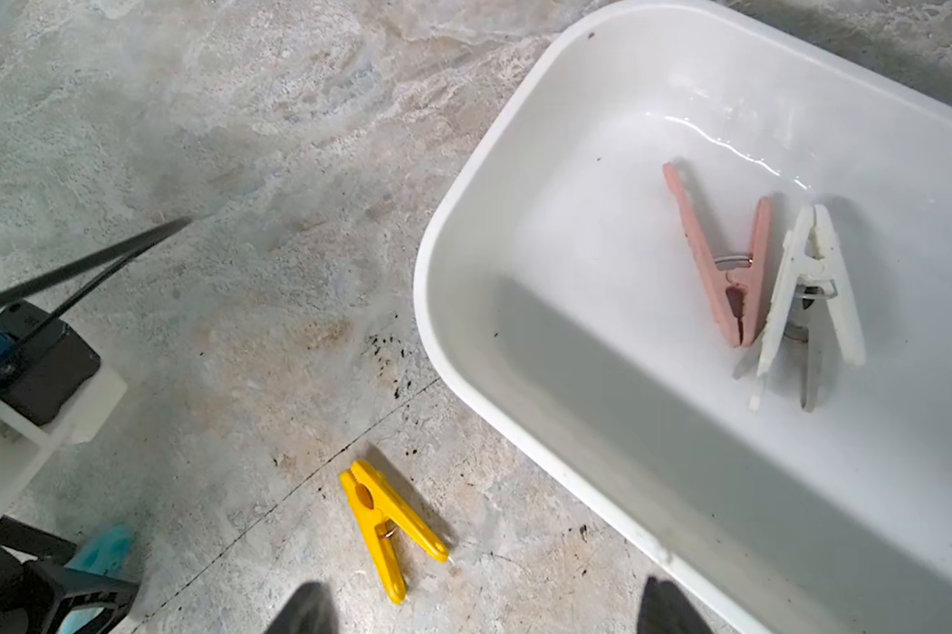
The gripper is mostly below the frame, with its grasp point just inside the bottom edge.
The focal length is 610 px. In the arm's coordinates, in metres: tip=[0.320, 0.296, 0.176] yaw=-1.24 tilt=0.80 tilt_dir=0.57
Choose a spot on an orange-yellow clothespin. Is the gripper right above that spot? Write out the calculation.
Orange-yellow clothespin: at (376, 504)
Going straight down, the gripper lands at: (569, 535)
Gap right in the image ~ -0.080 m
Gap up in the image ~ 0.010 m
Image right, in the arm's axes = (cos(yaw), sin(yaw)) = (cos(-1.24), sin(-1.24)) = (0.325, -0.946)
Image up, in the arm's axes = (-sin(yaw), cos(yaw)) = (0.946, 0.325)
Move = gap right * image right + gap up * image up = -0.080 * (0.325, -0.946) + 0.010 * (0.946, 0.325) = (-0.017, 0.079) m
New position = tip + move = (0.320, 0.296) + (-0.017, 0.079) = (0.303, 0.375) m
Distance to move = sqrt((-0.017)**2 + 0.079**2) = 0.081 m
Lined up (within 0.02 m)? 0.081 >= 0.02, so no
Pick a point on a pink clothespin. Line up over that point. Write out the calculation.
Pink clothespin: at (732, 273)
Going straight down, the gripper lands at: (569, 535)
Gap right in the image ~ 0.070 m
Gap up in the image ~ 0.094 m
Image right, in the arm's axes = (cos(yaw), sin(yaw)) = (cos(-1.24), sin(-1.24)) = (0.325, -0.946)
Image up, in the arm's axes = (-sin(yaw), cos(yaw)) = (0.946, 0.325)
Move = gap right * image right + gap up * image up = 0.070 * (0.325, -0.946) + 0.094 * (0.946, 0.325) = (0.112, -0.036) m
New position = tip + move = (0.320, 0.296) + (0.112, -0.036) = (0.432, 0.260) m
Distance to move = sqrt(0.112**2 + (-0.036)**2) = 0.118 m
Lined up to begin with (within 0.02 m)? 0.118 >= 0.02, so no
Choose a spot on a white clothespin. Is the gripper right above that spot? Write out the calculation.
White clothespin: at (811, 266)
Going straight down, the gripper lands at: (569, 535)
Gap right in the image ~ 0.099 m
Gap up in the image ~ 0.095 m
Image right, in the arm's axes = (cos(yaw), sin(yaw)) = (cos(-1.24), sin(-1.24)) = (0.325, -0.946)
Image up, in the arm's axes = (-sin(yaw), cos(yaw)) = (0.946, 0.325)
Move = gap right * image right + gap up * image up = 0.099 * (0.325, -0.946) + 0.095 * (0.946, 0.325) = (0.122, -0.063) m
New position = tip + move = (0.320, 0.296) + (0.122, -0.063) = (0.442, 0.233) m
Distance to move = sqrt(0.122**2 + (-0.063)**2) = 0.137 m
Lined up (within 0.02 m)? 0.137 >= 0.02, so no
